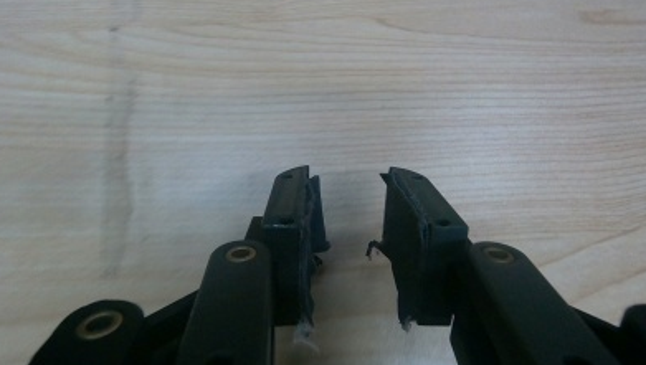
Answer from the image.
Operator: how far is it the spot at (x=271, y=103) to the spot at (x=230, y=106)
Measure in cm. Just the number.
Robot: 1.5
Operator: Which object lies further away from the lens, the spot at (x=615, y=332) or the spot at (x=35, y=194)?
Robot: spot at (x=35, y=194)
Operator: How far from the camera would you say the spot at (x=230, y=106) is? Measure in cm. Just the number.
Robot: 12.9
